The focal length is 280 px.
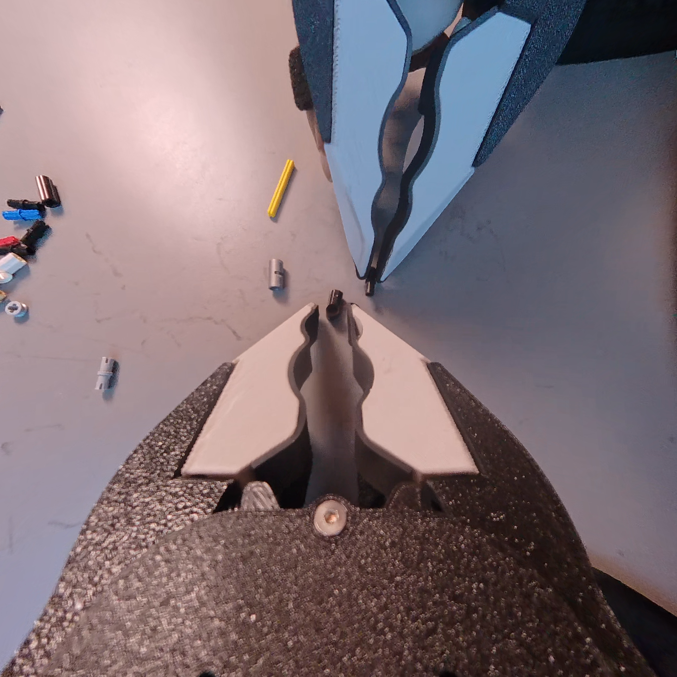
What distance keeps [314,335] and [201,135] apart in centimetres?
15.8

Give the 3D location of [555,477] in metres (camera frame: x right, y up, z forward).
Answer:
(0.112, -0.072, 0.146)

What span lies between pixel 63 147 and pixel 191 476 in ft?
0.734

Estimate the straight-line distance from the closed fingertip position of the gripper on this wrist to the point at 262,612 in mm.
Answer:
124

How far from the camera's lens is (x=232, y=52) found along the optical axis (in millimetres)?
193

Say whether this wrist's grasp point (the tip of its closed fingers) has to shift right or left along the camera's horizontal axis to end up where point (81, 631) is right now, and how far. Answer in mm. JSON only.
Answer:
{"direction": "left", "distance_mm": 37}

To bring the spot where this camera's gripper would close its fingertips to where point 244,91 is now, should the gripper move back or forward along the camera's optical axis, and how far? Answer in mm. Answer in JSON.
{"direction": "forward", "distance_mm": 34}

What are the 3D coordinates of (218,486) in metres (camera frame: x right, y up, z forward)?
(-0.026, -0.032, 0.061)

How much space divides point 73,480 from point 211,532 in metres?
0.136

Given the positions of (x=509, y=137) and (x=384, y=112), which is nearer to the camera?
(x=384, y=112)

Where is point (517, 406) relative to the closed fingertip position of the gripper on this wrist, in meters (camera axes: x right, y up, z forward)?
(0.097, -0.051, 0.001)

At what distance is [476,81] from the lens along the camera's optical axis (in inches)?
3.93

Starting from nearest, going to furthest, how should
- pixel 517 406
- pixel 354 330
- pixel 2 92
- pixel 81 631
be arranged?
pixel 81 631, pixel 354 330, pixel 517 406, pixel 2 92

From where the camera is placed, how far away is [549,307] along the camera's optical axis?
16.7cm

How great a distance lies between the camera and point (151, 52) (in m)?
0.189

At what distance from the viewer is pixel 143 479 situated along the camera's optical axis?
0.062 m

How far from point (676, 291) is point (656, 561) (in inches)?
5.94

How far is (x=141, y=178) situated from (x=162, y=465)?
180mm

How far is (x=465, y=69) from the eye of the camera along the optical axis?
98mm

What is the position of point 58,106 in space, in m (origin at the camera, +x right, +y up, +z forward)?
(-0.173, 0.144, 0.176)

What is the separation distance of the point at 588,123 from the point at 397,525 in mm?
286

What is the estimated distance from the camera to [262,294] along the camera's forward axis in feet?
0.522

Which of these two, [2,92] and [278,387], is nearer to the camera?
[278,387]

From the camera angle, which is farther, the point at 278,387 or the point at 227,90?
the point at 227,90

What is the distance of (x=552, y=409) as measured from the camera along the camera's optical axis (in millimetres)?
154

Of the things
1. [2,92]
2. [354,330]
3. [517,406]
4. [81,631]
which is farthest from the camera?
[2,92]

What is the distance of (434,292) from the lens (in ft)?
0.542
